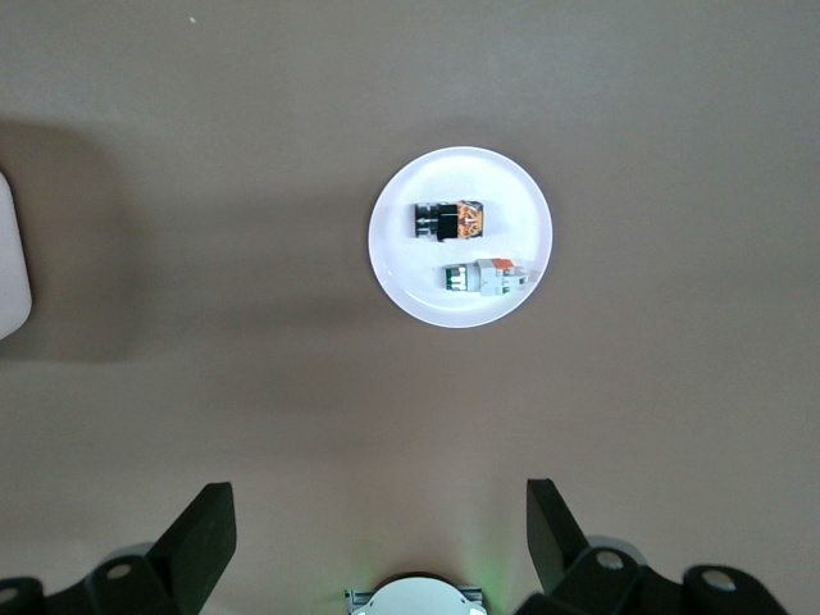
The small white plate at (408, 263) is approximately 184 millimeters in width.
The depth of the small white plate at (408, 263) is 522 millimeters.
